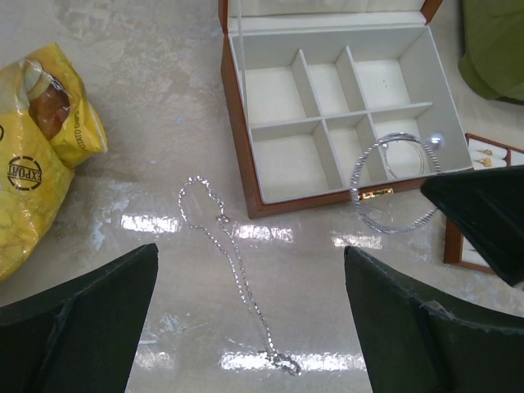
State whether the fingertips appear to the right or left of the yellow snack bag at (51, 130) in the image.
right

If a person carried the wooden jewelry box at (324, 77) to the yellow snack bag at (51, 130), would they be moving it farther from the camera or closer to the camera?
closer

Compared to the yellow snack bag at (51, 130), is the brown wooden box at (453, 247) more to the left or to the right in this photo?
right

